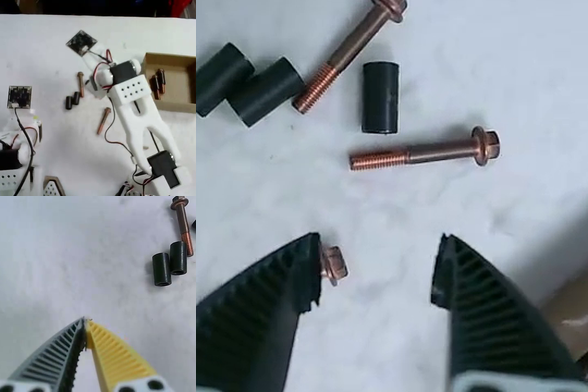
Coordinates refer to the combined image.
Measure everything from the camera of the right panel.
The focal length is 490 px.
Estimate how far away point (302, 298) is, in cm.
11.9
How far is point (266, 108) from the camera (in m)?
0.226
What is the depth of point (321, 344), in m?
0.247
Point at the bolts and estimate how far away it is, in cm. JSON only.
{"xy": [346, 49], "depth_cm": 23.2}
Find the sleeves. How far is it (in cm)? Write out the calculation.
Location: (381, 98)
Endpoints: (379, 133), (381, 61)
Size in the image = sqrt((381 - 379)^2 + (133 - 61)^2) = 72 px
Actual size ≈ 3.4 cm
Depth = focal length * actual size / size in the image = 490 * 3.4 / 72 = 23.1 cm
